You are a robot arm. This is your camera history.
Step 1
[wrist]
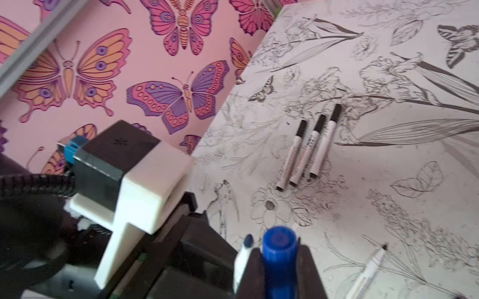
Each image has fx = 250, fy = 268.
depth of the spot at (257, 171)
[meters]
0.523m.
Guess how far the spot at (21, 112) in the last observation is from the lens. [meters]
0.573m.
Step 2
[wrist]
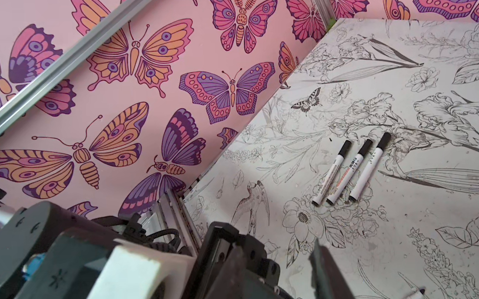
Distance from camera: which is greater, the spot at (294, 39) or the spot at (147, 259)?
The spot at (294, 39).
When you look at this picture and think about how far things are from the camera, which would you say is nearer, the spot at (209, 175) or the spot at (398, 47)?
The spot at (398, 47).
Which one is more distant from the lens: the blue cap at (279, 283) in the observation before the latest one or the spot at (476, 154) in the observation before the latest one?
The spot at (476, 154) in the observation before the latest one.
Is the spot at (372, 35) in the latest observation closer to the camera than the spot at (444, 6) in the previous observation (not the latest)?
Nope.
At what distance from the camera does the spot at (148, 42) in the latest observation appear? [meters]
0.609m.
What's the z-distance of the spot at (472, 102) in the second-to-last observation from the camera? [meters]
0.296m.
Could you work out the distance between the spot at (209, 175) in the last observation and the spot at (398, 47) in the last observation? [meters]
0.563m.
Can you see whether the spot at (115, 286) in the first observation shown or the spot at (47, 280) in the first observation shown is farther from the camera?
The spot at (47, 280) in the first observation shown.
